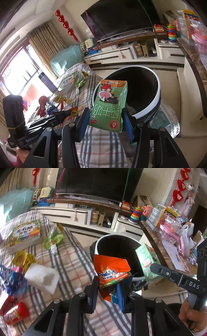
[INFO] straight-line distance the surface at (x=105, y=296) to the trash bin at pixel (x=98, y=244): 18.0 centimeters
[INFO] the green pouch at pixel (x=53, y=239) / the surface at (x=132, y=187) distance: 118.1 centimeters
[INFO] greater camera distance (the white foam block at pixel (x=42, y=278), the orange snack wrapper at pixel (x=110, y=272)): The white foam block
